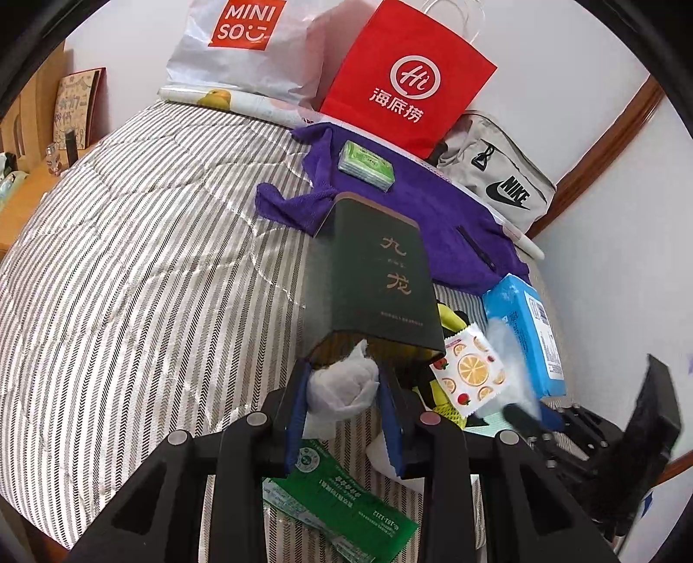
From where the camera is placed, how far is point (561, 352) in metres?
0.413

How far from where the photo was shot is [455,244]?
0.350 m

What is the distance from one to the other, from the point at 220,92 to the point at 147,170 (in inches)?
7.06

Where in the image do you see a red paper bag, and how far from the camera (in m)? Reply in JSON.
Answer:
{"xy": [407, 82], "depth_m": 0.316}

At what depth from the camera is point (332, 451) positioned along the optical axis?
153 mm

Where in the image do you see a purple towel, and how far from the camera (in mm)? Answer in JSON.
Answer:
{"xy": [433, 212], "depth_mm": 373}

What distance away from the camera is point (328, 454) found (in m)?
0.150

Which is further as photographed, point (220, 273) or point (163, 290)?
point (220, 273)

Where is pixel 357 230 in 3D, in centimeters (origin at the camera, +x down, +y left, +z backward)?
(-4.6, -1.0, -17.1)

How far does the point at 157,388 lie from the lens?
0.406ft

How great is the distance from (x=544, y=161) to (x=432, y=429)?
83.6 cm

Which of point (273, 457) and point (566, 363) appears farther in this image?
point (566, 363)

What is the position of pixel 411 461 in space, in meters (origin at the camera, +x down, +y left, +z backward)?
(0.045, -0.019, -0.063)

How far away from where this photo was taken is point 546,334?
0.840ft

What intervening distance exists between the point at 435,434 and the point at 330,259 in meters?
0.119

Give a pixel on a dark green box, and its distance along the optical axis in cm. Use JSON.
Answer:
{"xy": [372, 277], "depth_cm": 15.4}

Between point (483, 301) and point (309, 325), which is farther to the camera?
point (483, 301)

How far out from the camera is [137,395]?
11.5 cm

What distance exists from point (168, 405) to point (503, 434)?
6.44 inches

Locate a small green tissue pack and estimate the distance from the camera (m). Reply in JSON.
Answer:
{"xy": [366, 164], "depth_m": 0.303}

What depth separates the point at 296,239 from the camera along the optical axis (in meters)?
0.230

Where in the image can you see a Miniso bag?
(247, 43)

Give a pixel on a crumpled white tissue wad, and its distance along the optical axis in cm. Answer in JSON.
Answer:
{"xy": [342, 385], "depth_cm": 10.6}
